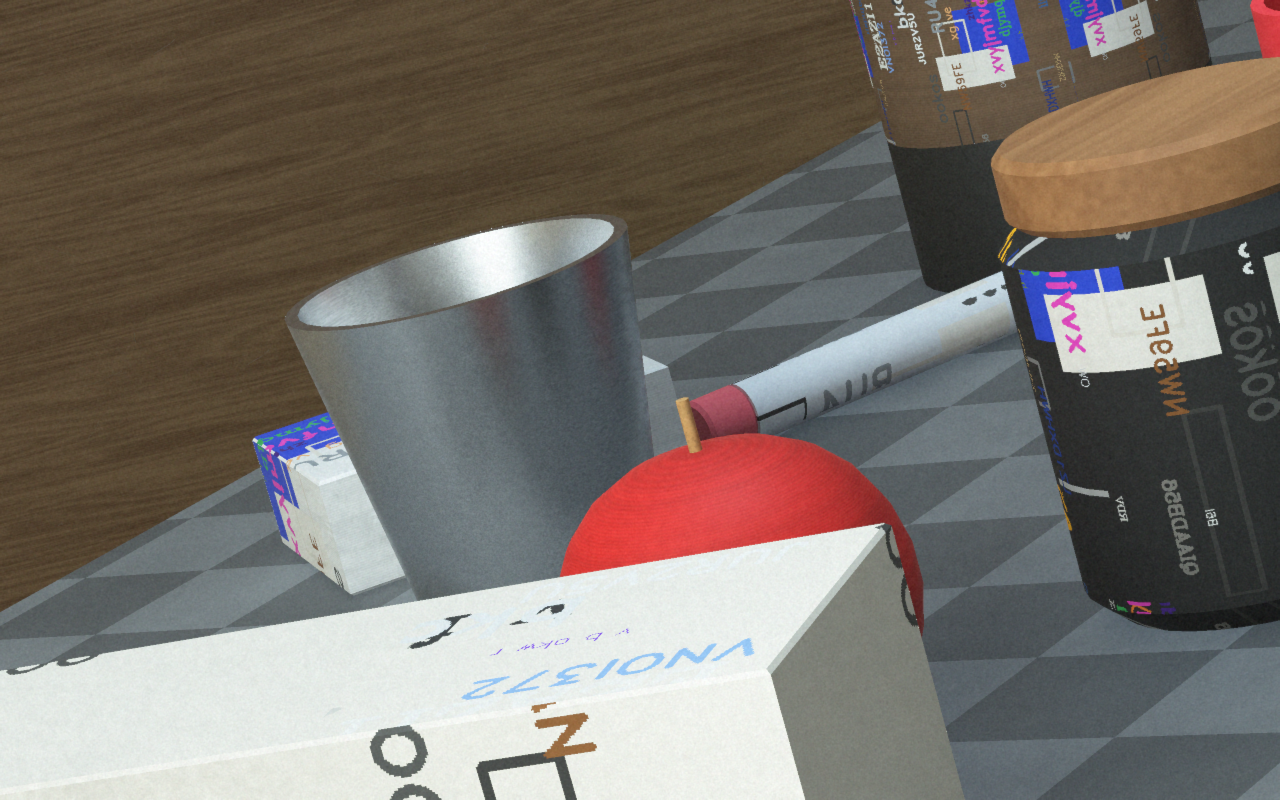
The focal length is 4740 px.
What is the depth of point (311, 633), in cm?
81.4
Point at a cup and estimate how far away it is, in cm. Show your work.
Pixel: (485, 393)
Opposite edges: (340, 437), (644, 379)
Apparent size = √((644 − 340)² + (437 − 379)²) = 309 px
True size ≈ 6.8 cm
Depth = focal length × true size ÷ apparent size = 4740 × 6.8 ÷ 309 = 104.3 cm
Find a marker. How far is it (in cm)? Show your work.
Pixel: (859, 363)
Opposite edges: (843, 337), (867, 395)
Apparent size = √((867 − 843)² + (395 − 337)²) = 63 px
True size ≈ 1.5 cm
Depth = focal length × true size ÷ apparent size = 4740 × 1.5 ÷ 63 = 112.9 cm
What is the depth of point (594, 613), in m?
0.779
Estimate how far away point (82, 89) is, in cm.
385.9
